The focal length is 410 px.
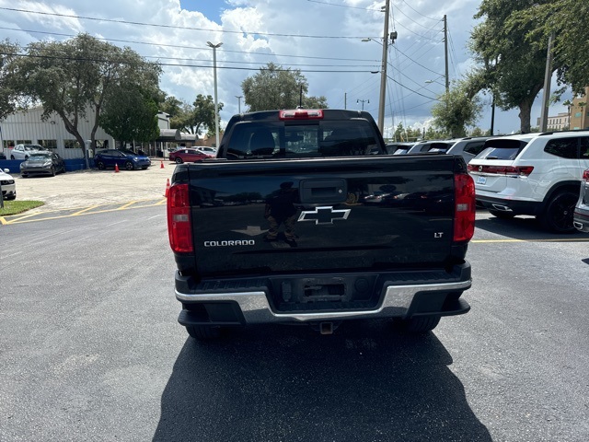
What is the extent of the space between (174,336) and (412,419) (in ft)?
7.27

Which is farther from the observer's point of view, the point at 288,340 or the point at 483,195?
the point at 483,195

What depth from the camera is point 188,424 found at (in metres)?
2.53

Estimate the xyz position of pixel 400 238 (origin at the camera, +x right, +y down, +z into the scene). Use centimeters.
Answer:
(73, 12, 278)

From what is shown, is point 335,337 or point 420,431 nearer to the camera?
point 420,431

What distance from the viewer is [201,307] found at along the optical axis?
2840 millimetres

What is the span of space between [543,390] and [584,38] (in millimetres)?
11831

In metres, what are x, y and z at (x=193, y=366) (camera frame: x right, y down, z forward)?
(-0.80, 1.16, 3.24)

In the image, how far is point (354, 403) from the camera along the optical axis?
2729 millimetres

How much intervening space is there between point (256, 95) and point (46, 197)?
38501 millimetres

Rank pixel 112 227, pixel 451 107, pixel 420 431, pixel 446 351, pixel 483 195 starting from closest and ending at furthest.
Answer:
pixel 420 431 < pixel 446 351 < pixel 483 195 < pixel 112 227 < pixel 451 107

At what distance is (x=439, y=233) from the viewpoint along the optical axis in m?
2.79

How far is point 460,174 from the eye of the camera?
2.75 metres

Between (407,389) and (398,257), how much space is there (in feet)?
3.10

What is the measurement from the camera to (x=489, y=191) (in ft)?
25.9

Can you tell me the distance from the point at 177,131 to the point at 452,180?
2574 inches

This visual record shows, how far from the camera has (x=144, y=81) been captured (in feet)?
116

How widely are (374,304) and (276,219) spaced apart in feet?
2.81

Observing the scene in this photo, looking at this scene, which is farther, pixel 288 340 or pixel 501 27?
pixel 501 27

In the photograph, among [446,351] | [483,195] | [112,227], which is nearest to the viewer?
[446,351]

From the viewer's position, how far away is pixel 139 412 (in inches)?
105

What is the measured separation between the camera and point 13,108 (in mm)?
32812

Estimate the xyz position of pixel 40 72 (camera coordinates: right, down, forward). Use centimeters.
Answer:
(-1915, -1119, 3055)
